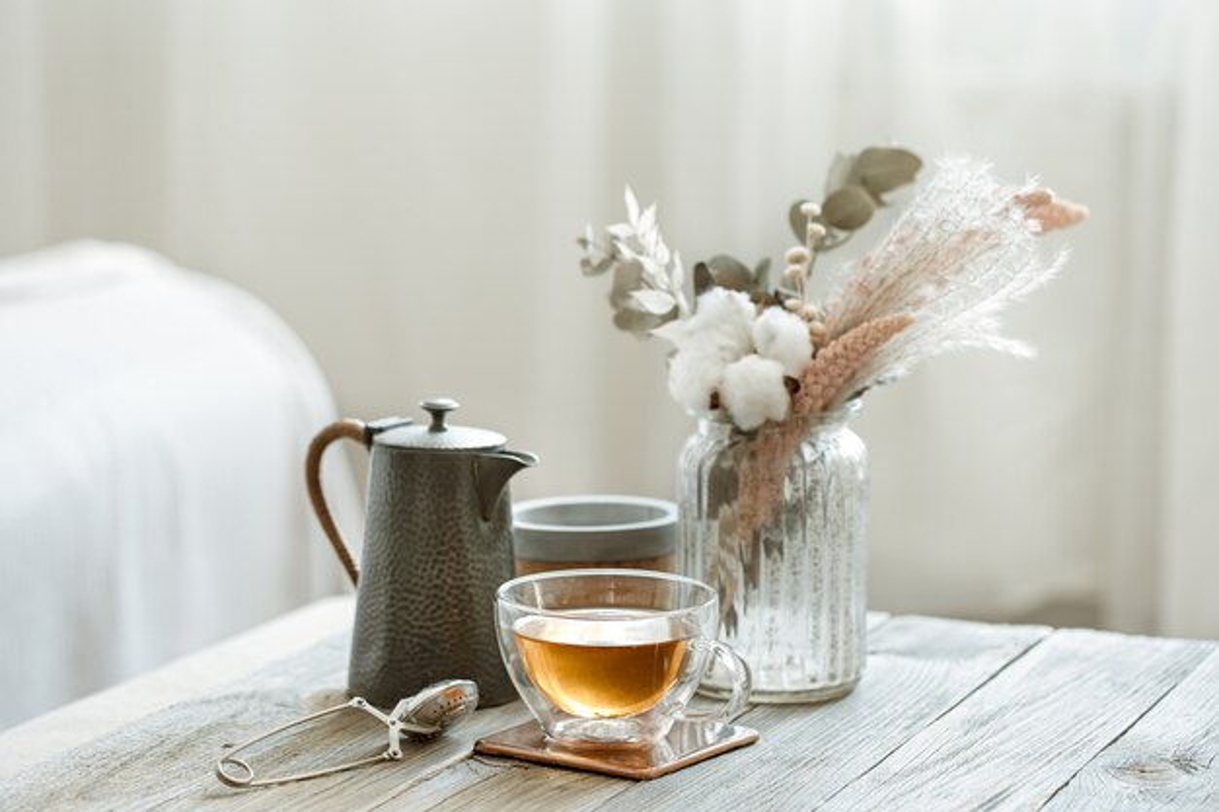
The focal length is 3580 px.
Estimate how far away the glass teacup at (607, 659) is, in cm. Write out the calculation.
Endpoints: (504, 662), (744, 662)
Physical size ≈ 11.7 cm
Size in pixels = 744 - 504 = 240 px
Distance from the camera = focal length · physical size / size in pixels = 3580 · 11.7 / 240 = 174.5 cm
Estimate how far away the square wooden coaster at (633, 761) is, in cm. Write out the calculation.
Endpoints: (472, 745), (750, 745)
Physical size ≈ 13.4 cm
Size in pixels = 750 - 472 = 278 px
Distance from the camera = focal length · physical size / size in pixels = 3580 · 13.4 / 278 = 172.6 cm
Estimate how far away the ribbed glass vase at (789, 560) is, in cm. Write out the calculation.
Endpoints: (831, 413), (829, 698)
Physical size ≈ 14.6 cm
Size in pixels = √((831 - 829)² + (698 - 413)²) = 285 px
Distance from the camera = focal length · physical size / size in pixels = 3580 · 14.6 / 285 = 183.4 cm
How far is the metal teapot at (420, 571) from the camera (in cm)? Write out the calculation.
Endpoints: (424, 402), (424, 689)
Physical size ≈ 14.5 cm
Size in pixels = 689 - 402 = 287 px
Distance from the camera = focal length · physical size / size in pixels = 3580 · 14.5 / 287 = 180.9 cm
